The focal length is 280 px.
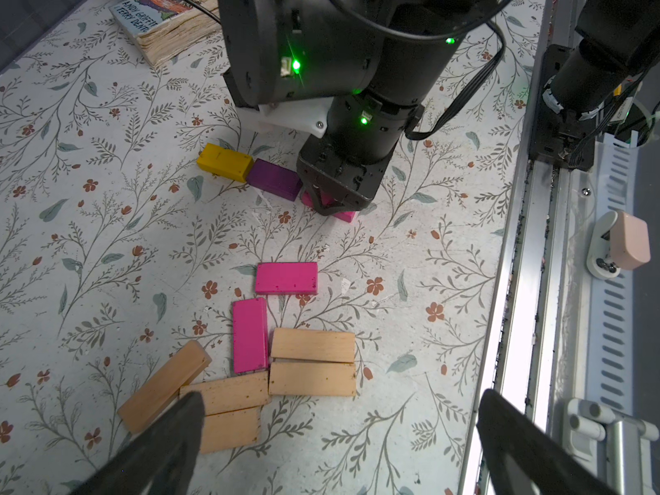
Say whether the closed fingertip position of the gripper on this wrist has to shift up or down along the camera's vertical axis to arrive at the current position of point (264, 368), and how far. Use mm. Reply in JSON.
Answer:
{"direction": "down", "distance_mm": 51}

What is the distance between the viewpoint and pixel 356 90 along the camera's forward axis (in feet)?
0.455

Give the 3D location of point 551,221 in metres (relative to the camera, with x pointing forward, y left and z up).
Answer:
(0.306, -0.253, 0.027)

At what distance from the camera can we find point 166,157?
1.138 feet

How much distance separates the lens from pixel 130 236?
0.310 meters

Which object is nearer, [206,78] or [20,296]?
[20,296]

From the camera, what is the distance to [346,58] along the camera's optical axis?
120mm

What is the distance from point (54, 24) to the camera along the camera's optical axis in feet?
1.506

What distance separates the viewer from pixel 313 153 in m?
0.211

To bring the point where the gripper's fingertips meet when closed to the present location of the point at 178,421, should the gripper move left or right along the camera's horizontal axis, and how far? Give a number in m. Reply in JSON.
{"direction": "left", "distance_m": 0.047}

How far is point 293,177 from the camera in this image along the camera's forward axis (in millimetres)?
314

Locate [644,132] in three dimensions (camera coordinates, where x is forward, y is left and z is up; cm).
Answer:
(33.7, -40.0, 13.7)

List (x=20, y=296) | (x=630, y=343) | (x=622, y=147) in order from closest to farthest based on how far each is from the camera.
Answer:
(x=630, y=343)
(x=20, y=296)
(x=622, y=147)

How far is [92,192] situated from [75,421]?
0.226m

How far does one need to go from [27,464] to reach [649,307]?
0.578 meters

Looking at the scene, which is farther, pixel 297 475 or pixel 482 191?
pixel 482 191

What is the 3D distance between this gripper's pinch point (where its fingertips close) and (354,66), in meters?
0.130

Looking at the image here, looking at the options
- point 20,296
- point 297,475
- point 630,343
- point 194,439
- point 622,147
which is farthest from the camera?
point 622,147

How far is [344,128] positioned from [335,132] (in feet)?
0.035

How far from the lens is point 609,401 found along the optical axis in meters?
0.236

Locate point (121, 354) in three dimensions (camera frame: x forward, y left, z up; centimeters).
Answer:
(26.7, 19.5, -9.4)

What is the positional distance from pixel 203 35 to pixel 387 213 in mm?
378

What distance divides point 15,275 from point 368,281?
366 millimetres

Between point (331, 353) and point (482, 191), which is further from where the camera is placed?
point (482, 191)

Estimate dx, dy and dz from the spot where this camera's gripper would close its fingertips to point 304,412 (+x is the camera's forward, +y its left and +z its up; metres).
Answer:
(0.149, 0.025, -0.085)

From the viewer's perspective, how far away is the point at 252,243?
0.304 meters

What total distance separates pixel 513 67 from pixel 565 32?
4.79 inches
